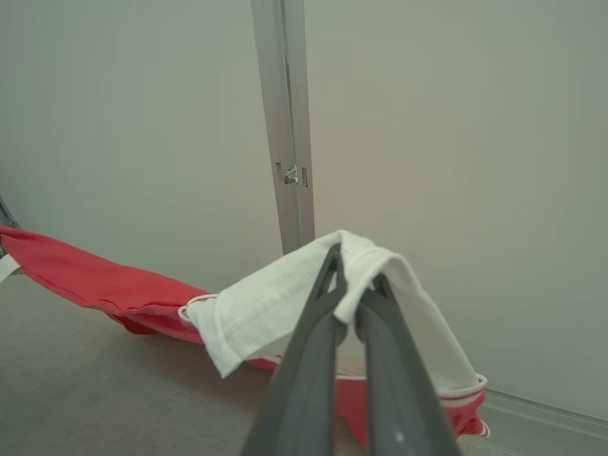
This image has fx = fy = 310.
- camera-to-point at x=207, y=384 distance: 363 mm
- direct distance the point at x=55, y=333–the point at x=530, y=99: 681 mm
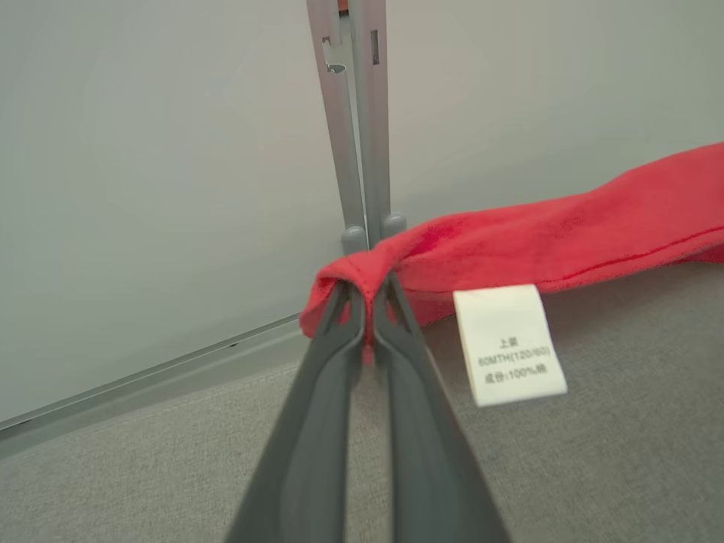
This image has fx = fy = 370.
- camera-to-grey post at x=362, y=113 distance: 435 mm
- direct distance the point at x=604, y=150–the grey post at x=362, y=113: 435 mm
